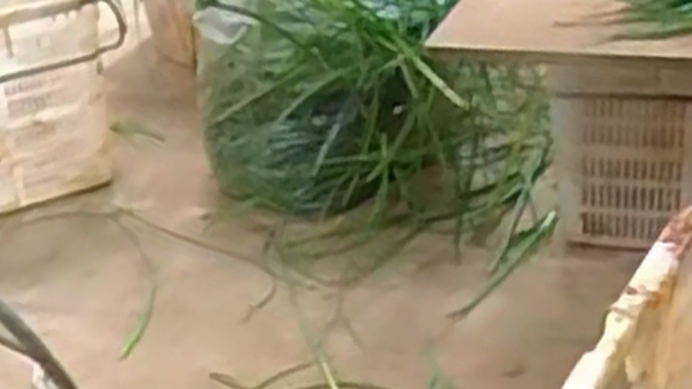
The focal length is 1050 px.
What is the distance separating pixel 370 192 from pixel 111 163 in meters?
0.449

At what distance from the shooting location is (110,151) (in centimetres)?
177.3

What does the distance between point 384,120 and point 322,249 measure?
0.716 feet

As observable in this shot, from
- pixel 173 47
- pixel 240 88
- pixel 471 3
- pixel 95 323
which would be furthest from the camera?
pixel 173 47

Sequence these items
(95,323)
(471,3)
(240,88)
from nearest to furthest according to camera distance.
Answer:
(471,3), (95,323), (240,88)

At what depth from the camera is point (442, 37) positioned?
3.998 ft

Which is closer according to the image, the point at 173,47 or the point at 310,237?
the point at 310,237

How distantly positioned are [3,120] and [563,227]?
0.862 meters

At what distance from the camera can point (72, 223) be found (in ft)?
5.382

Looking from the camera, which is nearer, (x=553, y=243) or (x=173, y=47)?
(x=553, y=243)

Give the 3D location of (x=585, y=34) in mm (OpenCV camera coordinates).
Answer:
(271, -182, 1212)

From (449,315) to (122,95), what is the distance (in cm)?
94.2

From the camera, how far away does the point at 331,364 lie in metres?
1.320

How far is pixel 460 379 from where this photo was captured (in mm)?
1293

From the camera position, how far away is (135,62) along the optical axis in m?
2.052

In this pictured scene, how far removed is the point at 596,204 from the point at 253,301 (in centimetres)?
49.4

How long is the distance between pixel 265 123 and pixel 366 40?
0.210 metres

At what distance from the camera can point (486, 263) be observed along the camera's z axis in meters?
1.512

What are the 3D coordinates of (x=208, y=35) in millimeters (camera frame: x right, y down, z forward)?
(-211, -244, 1603)

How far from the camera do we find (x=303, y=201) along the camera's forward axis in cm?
164.5

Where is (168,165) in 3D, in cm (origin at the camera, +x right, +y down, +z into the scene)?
(-31.7, -5.1, 186.8)

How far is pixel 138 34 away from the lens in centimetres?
208.2
